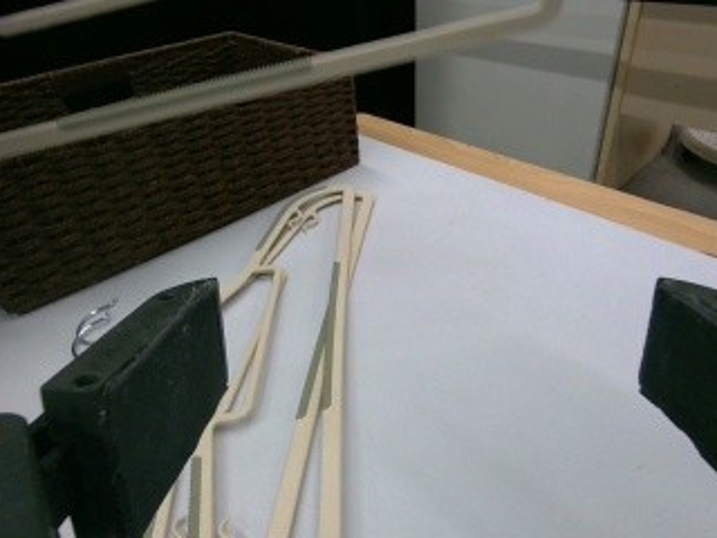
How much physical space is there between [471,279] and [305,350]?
0.144m

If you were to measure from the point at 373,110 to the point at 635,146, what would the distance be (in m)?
0.887

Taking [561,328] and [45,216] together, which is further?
[45,216]

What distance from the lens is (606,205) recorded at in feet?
1.611

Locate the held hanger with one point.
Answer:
[252, 77]

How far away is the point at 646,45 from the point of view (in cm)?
124.8

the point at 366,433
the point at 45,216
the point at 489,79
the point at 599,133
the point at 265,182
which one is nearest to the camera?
the point at 366,433

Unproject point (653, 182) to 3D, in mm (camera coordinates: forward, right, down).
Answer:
(1629, 1029, -301)

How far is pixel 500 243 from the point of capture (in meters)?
0.425

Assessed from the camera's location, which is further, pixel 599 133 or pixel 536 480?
pixel 599 133

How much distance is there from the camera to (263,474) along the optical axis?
0.275m

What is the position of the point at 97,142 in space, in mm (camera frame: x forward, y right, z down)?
(392, -203, -99)

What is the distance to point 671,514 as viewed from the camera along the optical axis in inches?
8.98

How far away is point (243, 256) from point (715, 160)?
1.768m

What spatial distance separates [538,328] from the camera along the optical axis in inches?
13.33

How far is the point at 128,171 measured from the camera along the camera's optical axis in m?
0.415

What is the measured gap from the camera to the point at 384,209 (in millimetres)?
494
